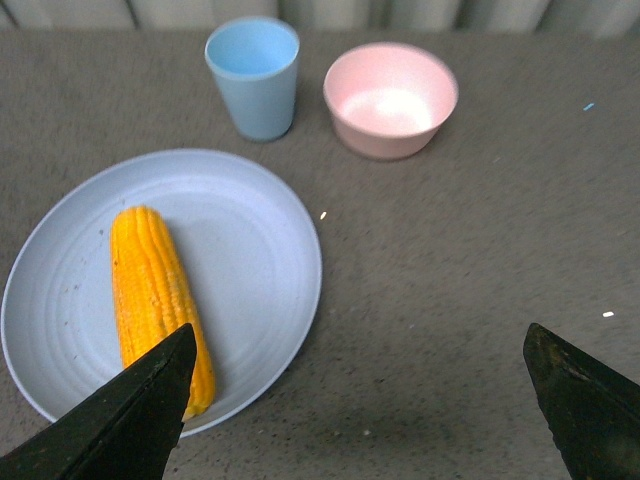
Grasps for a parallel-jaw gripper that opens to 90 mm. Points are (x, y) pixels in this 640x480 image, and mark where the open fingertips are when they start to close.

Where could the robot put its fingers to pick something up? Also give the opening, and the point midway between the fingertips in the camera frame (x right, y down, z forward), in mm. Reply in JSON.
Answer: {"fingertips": [[206, 84], [306, 71]], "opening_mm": 90, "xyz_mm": [-57, -150, 356]}

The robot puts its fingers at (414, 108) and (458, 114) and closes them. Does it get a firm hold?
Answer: Yes

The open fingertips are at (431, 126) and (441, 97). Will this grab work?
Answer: No

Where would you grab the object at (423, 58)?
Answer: [[412, 122], [466, 138]]

